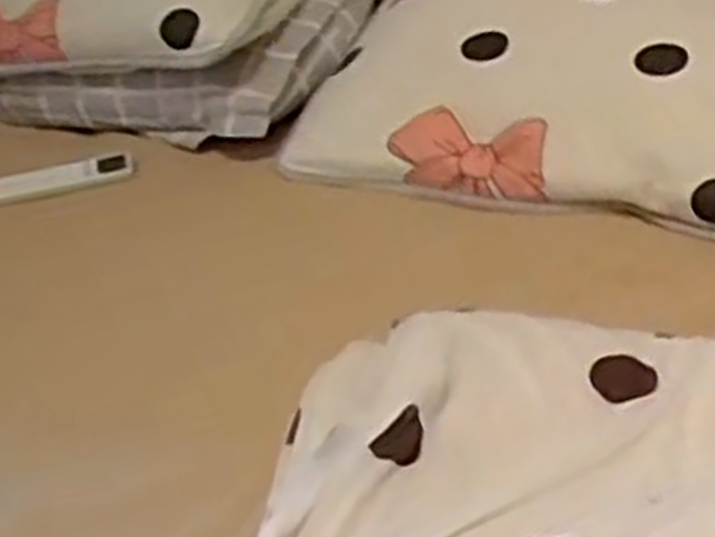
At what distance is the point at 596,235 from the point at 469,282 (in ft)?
0.505

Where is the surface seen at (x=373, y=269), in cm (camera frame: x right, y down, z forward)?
(1.9, 0.1, 131.8)

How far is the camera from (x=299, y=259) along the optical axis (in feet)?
4.498

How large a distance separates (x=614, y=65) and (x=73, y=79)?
2.260ft

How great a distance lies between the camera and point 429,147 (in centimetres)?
126.1

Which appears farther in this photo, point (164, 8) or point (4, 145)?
point (4, 145)

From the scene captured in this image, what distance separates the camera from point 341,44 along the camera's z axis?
58.29 inches

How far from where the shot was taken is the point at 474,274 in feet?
4.083

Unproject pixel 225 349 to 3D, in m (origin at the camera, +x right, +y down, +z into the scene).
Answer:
(-0.162, 0.100, 1.424)

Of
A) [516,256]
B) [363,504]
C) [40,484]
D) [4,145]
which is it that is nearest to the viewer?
[363,504]

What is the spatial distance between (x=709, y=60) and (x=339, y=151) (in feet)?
1.362

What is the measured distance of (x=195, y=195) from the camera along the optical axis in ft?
4.551

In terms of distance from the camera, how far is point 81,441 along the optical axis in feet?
4.576

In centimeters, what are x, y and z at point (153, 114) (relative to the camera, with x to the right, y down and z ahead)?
(-25.7, -19.3, 144.4)

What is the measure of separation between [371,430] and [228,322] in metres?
0.625

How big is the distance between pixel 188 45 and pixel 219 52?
3.8 cm

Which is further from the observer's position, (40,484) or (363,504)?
(40,484)

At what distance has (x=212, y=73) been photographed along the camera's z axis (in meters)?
1.388

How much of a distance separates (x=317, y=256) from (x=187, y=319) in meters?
0.185

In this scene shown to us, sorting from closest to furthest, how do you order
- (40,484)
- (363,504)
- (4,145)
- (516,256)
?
(363,504), (516,256), (40,484), (4,145)

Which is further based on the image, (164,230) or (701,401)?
(164,230)

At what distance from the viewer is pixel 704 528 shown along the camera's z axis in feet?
2.327

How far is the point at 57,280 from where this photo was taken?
4.577ft
